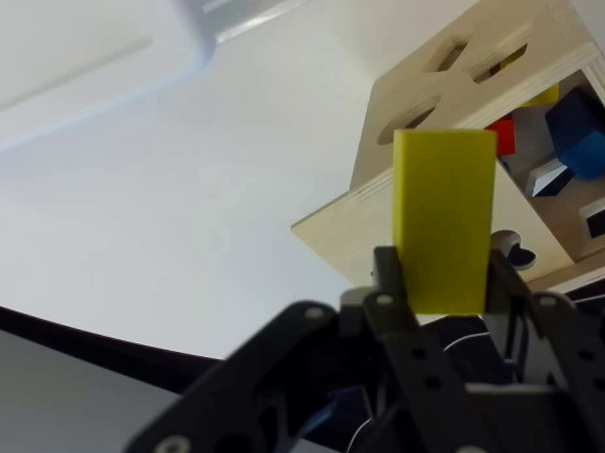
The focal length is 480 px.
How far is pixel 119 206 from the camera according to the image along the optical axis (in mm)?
524

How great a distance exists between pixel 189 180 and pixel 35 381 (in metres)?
1.86

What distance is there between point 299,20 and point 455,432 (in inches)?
13.19

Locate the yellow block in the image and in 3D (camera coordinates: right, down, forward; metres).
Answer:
(446, 218), at (0.046, -0.003, 0.149)

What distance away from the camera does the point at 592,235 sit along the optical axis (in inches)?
12.21

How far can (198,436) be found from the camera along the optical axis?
84 millimetres

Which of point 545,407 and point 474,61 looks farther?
point 474,61

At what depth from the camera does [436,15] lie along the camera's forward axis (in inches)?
12.91

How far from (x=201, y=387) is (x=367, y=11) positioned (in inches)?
12.20

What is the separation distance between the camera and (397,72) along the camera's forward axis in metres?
0.35

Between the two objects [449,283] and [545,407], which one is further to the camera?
[449,283]

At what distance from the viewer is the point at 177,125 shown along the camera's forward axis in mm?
439

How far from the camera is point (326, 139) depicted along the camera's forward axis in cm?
41.4

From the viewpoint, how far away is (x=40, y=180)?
0.52 meters

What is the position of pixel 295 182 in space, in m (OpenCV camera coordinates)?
(-0.006, -0.042, 0.453)

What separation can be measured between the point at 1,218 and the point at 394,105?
1.582ft

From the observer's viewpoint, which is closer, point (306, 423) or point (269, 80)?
point (306, 423)

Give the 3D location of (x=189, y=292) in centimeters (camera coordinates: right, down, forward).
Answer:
(-13.5, 8.0, 59.9)
